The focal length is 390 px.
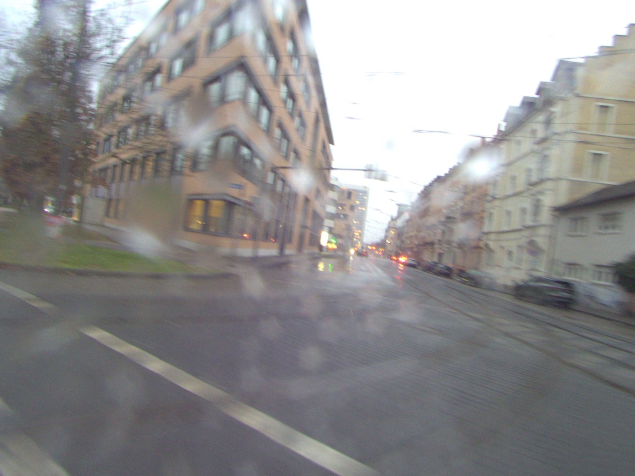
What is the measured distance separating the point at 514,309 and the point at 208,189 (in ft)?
54.7

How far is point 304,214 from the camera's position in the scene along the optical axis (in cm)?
5411

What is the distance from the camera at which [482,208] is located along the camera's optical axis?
4921cm

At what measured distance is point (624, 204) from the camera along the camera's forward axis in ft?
73.8

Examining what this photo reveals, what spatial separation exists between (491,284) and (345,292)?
2327 centimetres

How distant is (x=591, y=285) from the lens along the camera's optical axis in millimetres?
24465

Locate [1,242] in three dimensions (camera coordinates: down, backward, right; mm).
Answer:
(158, -13144, -10619)

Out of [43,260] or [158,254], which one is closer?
[43,260]

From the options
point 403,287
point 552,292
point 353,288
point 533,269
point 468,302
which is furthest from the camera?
point 533,269

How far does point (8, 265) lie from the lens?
10.2 meters

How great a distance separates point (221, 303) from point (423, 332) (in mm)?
4329

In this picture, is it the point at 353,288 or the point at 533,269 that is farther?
the point at 533,269

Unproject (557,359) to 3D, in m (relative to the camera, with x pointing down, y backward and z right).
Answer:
(2.32, -7.75, 4.78)

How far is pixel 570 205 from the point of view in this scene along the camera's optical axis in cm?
2775

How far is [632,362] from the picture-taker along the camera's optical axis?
8.35 m

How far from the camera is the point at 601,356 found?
27.9 ft

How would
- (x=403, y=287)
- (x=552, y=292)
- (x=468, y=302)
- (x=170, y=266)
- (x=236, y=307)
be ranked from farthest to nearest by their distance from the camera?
(x=552, y=292) → (x=403, y=287) → (x=468, y=302) → (x=170, y=266) → (x=236, y=307)

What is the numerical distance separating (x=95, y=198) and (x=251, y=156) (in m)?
26.9

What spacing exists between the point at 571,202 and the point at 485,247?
1616 cm

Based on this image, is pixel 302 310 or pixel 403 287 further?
pixel 403 287

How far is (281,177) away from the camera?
34.0 meters

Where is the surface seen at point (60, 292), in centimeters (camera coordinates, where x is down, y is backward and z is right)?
(97, -725, -478)

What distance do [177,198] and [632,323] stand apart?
84.8 ft
